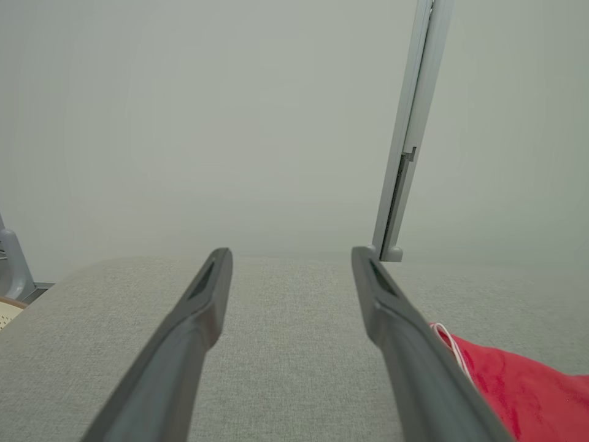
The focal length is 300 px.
How far off is pixel x=581, y=41 from whoever took this picture? I need it in m. Format: JSON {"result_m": 0.624}
Say whether pixel x=260, y=144 is located less than 0.9m from the camera that shot this. Format: JSON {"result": true}
What's farther from the viewpoint: pixel x=277, y=51 or pixel x=344, y=290? Format: JSON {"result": "pixel x=277, y=51"}
Pixel x=223, y=29 vs pixel x=274, y=399: how much deeper into the scene is the first? I need it in m. Format: JSON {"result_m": 0.378}
